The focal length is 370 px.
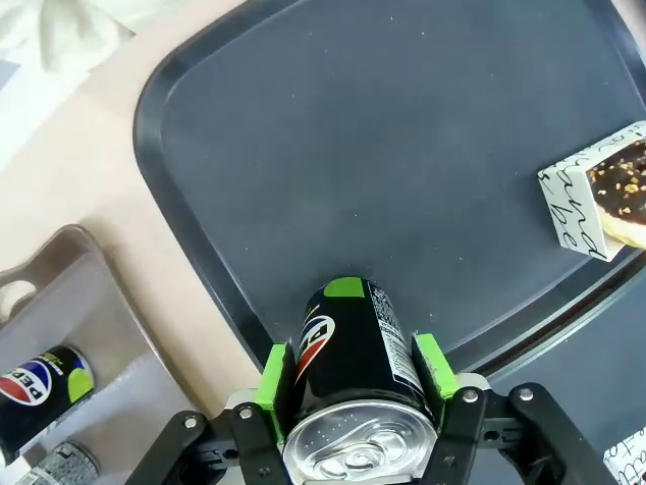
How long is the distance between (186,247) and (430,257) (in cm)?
14.9

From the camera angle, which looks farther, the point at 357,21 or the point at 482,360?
the point at 482,360

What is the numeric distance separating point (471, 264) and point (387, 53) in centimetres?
13.6

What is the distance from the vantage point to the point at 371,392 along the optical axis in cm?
11.0

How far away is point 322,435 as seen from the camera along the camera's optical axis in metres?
0.107

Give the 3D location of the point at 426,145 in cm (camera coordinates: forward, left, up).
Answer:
(20.4, -6.0, 5.6)

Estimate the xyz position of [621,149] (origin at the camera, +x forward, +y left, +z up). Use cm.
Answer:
(15.6, -16.9, 5.3)

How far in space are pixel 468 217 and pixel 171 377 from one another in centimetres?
22.4

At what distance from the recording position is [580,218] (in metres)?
0.166

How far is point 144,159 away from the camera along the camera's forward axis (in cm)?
21.3

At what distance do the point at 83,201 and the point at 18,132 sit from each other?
104mm

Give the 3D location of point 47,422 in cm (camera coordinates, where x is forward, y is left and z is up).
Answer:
(18.1, 19.0, -12.3)

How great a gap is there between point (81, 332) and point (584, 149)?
15.18 inches

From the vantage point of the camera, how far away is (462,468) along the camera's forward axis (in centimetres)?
7.4

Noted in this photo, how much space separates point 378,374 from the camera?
0.392 feet

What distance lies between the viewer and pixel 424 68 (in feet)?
0.645

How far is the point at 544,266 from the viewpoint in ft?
0.681

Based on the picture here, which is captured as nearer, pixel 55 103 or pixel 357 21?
pixel 357 21

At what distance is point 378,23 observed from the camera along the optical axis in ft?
0.639

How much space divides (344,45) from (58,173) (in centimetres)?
22.6

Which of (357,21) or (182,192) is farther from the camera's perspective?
(182,192)
